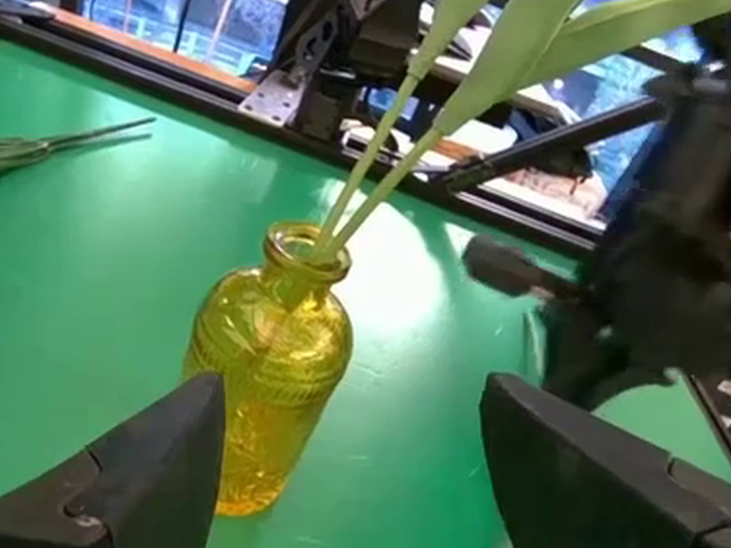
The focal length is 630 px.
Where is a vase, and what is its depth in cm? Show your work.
Pixel: (271, 329)
Edge pixels: (193, 331), (327, 401)
Size in the image = √((327 − 193)² + (401 − 331)²) = 151 px
Actual size ≈ 5.8 cm
Depth = focal length × actual size ÷ size in the image = 630 × 5.8 ÷ 151 = 24.2 cm
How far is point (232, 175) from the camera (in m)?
0.56
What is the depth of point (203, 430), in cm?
9.1
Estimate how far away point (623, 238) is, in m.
0.32
